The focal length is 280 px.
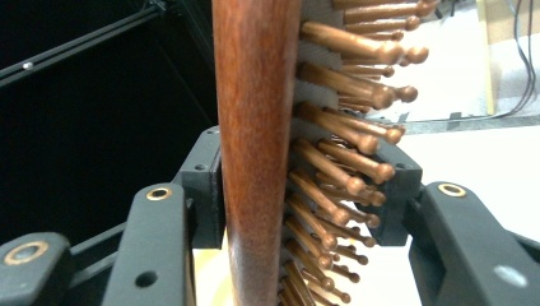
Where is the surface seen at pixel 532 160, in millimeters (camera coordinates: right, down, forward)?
(226, 6, 236)

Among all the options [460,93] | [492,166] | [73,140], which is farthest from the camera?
[460,93]

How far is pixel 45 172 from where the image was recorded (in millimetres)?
921

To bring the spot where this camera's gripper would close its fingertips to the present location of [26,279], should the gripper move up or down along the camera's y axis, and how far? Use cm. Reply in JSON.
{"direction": "down", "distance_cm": 1.7}

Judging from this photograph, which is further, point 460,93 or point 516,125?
point 460,93

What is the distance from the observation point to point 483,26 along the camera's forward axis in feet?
3.593

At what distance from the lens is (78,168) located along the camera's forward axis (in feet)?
3.232

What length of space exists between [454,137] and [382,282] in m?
0.195

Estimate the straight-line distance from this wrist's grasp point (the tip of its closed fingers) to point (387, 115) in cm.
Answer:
177.6

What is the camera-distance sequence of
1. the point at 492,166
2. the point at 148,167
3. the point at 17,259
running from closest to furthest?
the point at 17,259
the point at 492,166
the point at 148,167

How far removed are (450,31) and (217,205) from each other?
287.8cm

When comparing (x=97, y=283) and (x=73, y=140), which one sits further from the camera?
(x=73, y=140)

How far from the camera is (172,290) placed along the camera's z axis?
4.9cm

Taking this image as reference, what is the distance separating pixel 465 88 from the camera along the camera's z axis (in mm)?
1544

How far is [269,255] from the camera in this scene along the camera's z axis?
3.26 inches

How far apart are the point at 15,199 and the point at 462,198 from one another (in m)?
1.192

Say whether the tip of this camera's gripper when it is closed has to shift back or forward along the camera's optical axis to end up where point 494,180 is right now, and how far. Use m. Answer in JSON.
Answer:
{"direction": "forward", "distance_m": 0.116}

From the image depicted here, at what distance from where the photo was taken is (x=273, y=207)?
0.242 feet

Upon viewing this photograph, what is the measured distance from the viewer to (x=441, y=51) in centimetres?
206.6

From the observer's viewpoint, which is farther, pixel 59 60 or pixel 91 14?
pixel 91 14

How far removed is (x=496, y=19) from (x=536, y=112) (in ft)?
1.465

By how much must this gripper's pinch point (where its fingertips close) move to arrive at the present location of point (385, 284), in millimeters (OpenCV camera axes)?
(73, 87, 82)

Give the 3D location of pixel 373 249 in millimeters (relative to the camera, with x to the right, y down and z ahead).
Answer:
(83, 77, 221)

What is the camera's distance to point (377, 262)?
211mm

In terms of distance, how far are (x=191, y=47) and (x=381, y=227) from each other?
1337 millimetres

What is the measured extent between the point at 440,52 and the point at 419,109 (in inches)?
29.93

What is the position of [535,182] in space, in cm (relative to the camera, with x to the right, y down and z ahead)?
(20.2, 2.3, 21.0)
